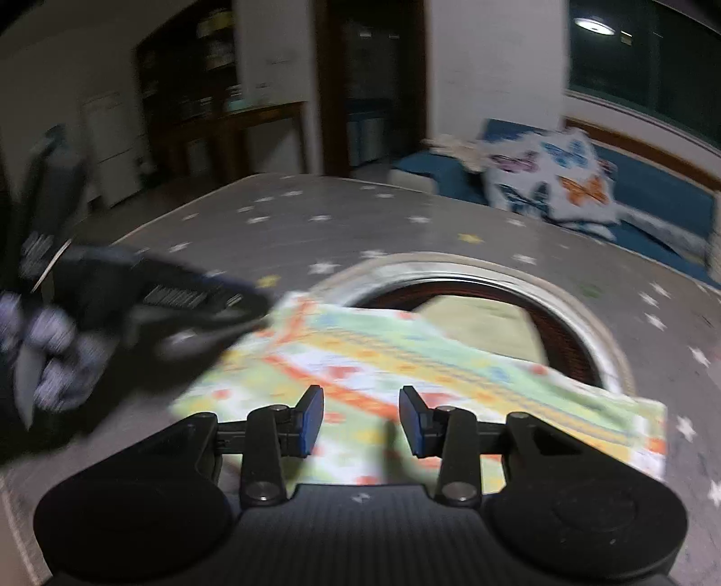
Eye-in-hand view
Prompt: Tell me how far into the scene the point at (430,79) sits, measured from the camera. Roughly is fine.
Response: approximately 1.6m

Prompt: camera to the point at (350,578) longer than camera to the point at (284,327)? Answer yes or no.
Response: no

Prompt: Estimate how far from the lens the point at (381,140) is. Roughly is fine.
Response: approximately 3.1m

